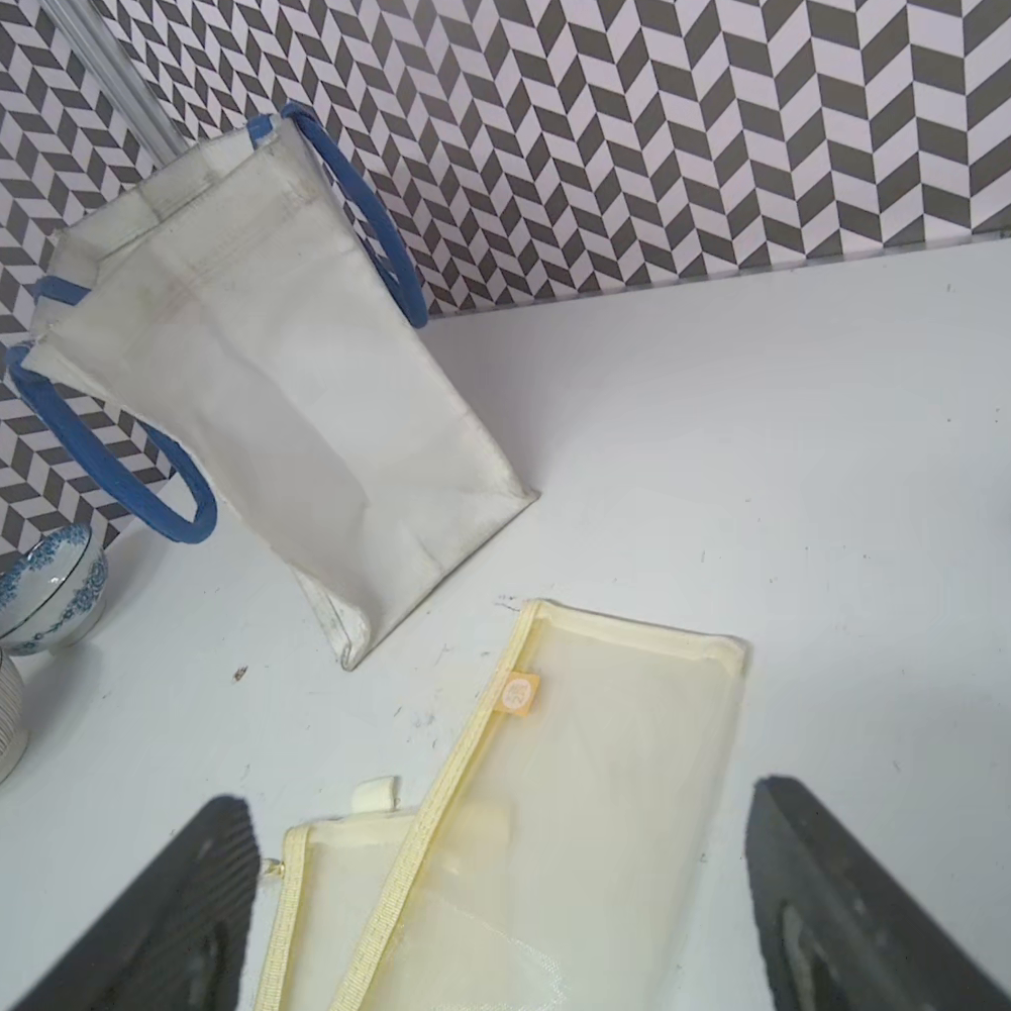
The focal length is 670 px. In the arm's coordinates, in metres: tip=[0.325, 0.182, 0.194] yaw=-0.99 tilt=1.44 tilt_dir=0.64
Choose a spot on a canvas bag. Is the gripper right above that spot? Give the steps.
Canvas bag: pixel (311, 425)
Where the gripper would land: below the picture
Gap right in the picture ≈ -0.115 m
Gap up in the picture ≈ 0.246 m
Picture right, in the arm's axes = (cos(yaw), sin(yaw)) = (cos(-0.99), sin(-0.99)) = (0.549, -0.836)
Picture up, in the arm's axes = (-sin(yaw), cos(yaw)) = (0.836, 0.549)
Move = gap right × picture right + gap up × picture up = -0.115 × (0.549, -0.836) + 0.246 × (0.836, 0.549) = (0.143, 0.231) m
New position = tip + move = (0.325, 0.182) + (0.143, 0.231) = (0.468, 0.413) m
Length of the move = √(0.143² + 0.231²) = 0.272 m
Lined up (within 0.02 m)? 0.272 ≥ 0.02, so no
